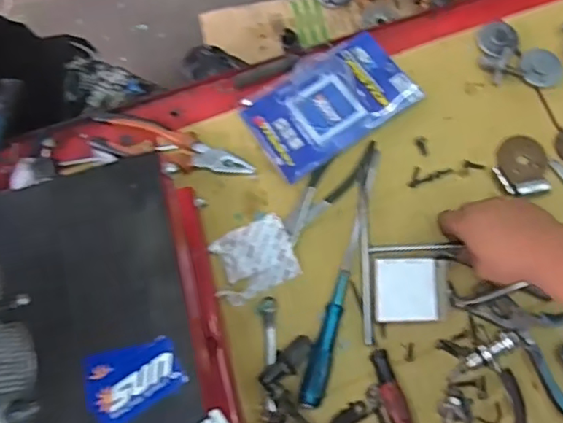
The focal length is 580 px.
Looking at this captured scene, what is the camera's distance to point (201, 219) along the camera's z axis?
0.708 meters

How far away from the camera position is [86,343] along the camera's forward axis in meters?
0.535

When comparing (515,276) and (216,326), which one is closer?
(515,276)

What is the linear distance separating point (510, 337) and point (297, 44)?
3.397ft

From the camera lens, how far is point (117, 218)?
553 millimetres

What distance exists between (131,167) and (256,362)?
0.261 metres

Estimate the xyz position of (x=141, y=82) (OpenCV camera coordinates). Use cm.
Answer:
(-27.2, -25.6, 116.0)

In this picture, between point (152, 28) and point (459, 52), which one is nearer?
point (459, 52)

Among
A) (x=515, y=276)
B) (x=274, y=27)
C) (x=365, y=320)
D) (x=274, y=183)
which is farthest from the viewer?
(x=274, y=27)

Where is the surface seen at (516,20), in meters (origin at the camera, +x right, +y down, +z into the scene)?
(0.324, -0.263, 0.740)

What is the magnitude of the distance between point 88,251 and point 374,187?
31.8 centimetres

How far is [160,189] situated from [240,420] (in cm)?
26.1

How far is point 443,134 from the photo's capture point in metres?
0.693

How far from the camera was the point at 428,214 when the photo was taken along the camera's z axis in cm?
68.0

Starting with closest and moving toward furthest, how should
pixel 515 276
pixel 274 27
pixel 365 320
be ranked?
pixel 515 276, pixel 365 320, pixel 274 27

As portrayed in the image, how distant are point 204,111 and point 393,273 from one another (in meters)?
0.321

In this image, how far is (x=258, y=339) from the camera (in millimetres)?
680

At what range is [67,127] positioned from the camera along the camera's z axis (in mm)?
766

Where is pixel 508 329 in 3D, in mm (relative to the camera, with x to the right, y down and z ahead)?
(248, 128, 624)

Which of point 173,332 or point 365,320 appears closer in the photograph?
point 173,332

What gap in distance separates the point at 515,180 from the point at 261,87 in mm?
340

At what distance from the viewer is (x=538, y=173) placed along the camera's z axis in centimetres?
66.0

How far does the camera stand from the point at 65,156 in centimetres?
75.3
